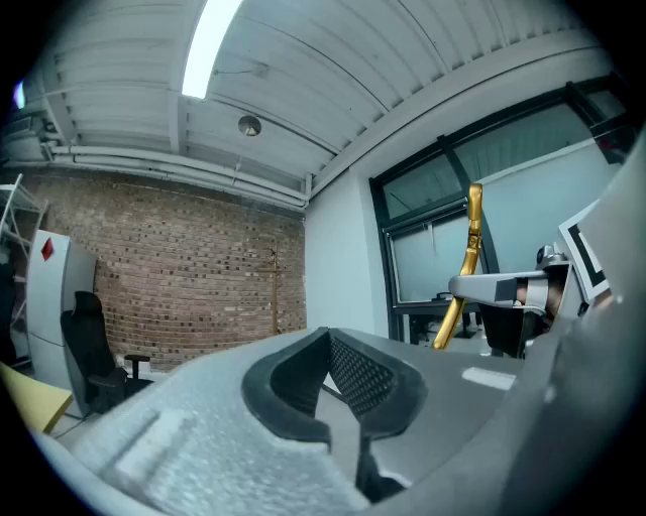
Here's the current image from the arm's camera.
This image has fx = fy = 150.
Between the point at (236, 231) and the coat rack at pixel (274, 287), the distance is 0.9m.
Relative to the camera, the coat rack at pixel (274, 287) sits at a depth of 1.3m.
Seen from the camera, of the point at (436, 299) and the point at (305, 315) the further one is the point at (305, 315).
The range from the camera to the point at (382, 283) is 1.4m.
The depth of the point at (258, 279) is 1.7m.
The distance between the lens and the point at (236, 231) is 1.7m.
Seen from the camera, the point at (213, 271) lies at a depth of 1.4m.
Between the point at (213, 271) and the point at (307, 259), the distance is 1.2m.
